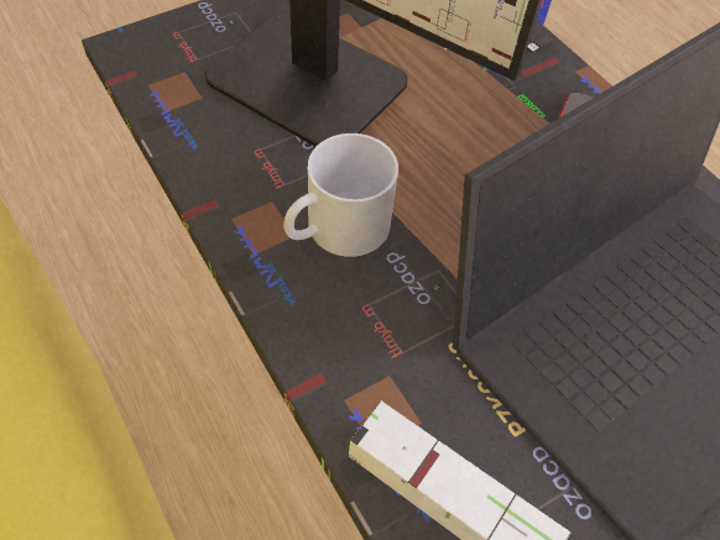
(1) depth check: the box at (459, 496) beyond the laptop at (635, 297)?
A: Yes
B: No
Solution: B
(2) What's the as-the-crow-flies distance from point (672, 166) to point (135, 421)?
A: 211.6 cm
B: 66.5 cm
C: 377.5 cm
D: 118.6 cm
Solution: D
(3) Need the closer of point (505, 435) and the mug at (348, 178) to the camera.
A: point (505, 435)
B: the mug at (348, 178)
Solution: A
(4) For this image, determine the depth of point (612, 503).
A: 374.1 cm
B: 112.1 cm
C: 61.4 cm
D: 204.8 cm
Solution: C
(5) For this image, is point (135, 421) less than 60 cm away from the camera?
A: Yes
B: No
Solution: B
